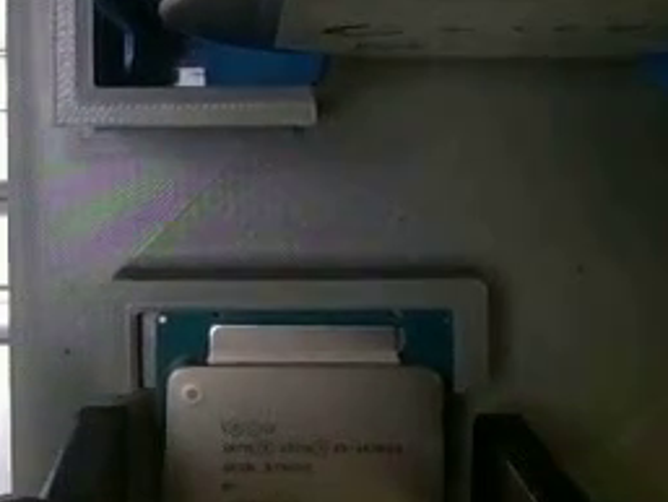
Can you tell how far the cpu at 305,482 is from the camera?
6.2in
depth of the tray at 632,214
6.7in
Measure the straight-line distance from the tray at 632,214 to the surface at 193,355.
2.9in
